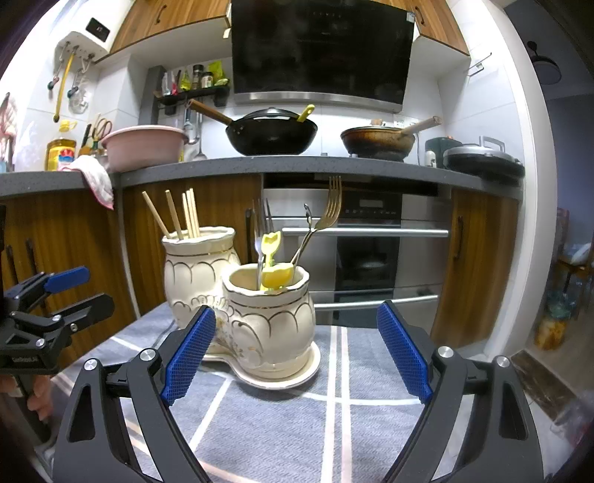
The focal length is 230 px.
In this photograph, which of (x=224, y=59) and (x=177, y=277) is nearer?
(x=177, y=277)

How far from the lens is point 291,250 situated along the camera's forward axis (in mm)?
617

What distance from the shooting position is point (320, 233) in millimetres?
571

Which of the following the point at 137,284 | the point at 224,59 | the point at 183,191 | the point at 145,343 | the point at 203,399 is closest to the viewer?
the point at 203,399

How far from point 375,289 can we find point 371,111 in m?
0.967

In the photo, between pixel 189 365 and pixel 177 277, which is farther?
pixel 177 277

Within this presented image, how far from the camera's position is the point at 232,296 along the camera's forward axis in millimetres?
183

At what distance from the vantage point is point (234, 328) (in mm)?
183

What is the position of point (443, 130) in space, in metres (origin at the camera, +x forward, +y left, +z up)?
(1.064, -0.891, 0.708)

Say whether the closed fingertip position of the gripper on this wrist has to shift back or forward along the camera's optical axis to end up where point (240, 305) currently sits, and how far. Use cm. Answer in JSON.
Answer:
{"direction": "forward", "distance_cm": 5.3}

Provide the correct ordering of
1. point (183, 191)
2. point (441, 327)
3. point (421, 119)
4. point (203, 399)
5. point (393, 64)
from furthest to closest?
point (421, 119)
point (393, 64)
point (441, 327)
point (183, 191)
point (203, 399)

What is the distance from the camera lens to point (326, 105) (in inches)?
41.11

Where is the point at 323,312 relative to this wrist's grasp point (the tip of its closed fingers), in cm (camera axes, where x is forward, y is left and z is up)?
(52.4, -7.6, -16.0)

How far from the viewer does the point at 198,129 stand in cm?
100.4

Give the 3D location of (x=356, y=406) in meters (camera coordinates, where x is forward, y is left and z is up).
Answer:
(0.177, -0.057, -0.156)

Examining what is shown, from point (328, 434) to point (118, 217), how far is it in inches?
30.27

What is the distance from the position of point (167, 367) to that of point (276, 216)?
0.548 metres

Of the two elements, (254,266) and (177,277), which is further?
(254,266)

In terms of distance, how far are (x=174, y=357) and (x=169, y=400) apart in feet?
0.060

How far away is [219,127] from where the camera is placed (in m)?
1.038

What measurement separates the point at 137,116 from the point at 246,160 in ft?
3.224

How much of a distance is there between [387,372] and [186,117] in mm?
1303

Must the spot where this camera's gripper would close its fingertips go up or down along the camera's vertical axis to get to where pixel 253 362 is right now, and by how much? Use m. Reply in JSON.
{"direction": "down", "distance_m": 0.069}

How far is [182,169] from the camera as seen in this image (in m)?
0.533

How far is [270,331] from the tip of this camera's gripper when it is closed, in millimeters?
63

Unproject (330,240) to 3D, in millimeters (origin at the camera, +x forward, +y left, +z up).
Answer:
(616, -89, 13)
